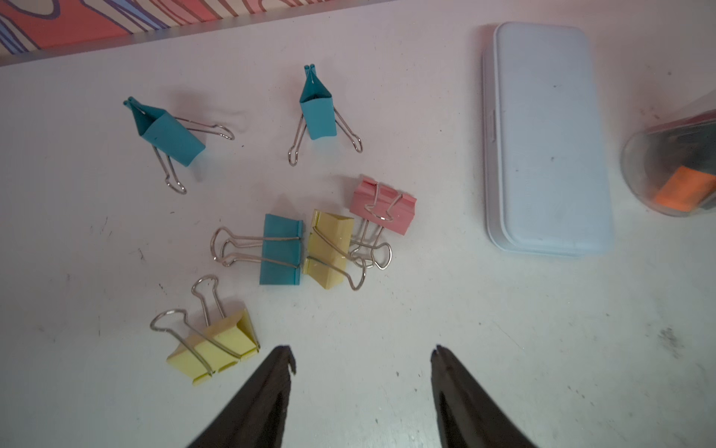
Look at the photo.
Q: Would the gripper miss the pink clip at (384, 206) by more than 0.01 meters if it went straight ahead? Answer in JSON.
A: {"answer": true}
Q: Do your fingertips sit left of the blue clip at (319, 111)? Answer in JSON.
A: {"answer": false}
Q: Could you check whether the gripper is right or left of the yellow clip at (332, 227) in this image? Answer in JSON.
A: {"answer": "right"}
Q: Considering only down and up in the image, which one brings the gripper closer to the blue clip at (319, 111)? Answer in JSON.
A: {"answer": "up"}
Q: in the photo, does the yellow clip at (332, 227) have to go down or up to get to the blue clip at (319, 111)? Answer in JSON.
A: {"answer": "up"}
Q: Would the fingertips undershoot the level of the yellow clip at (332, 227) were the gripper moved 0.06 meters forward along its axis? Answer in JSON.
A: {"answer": true}
